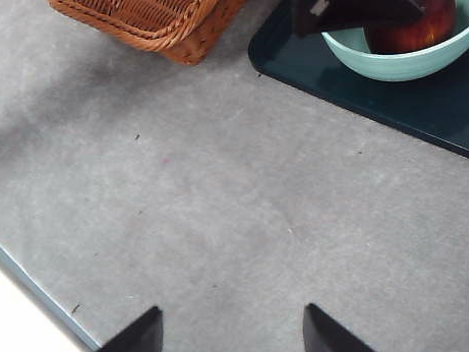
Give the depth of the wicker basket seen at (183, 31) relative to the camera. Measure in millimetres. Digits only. 363
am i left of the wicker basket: no
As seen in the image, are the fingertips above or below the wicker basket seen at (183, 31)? below
